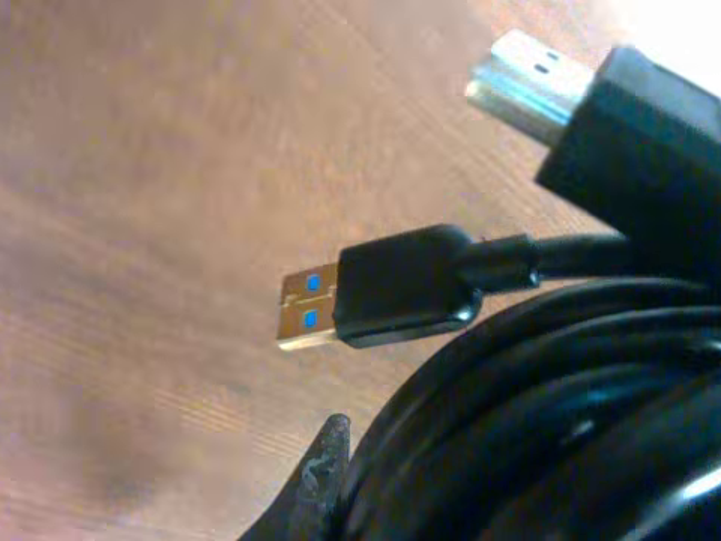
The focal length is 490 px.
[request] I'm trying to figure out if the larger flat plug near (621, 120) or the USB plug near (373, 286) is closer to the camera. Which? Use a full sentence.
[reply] Looking at the larger flat plug near (621, 120) and the USB plug near (373, 286), the camera sits closer to the larger flat plug.
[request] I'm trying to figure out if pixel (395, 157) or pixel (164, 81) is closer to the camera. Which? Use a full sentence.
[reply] Looking at pixel (395, 157) and pixel (164, 81), the camera sits closer to pixel (164, 81).
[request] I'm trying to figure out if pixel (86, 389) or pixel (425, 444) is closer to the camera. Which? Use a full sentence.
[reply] Looking at pixel (86, 389) and pixel (425, 444), the camera sits closer to pixel (425, 444).
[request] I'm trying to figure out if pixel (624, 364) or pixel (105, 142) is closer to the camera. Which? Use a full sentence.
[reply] Looking at pixel (624, 364) and pixel (105, 142), the camera sits closer to pixel (624, 364).
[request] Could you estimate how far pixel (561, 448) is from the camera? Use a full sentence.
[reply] The distance between the lens and pixel (561, 448) is 67 mm.
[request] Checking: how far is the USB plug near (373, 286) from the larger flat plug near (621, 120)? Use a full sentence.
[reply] The USB plug near (373, 286) and the larger flat plug near (621, 120) are 65 mm apart.
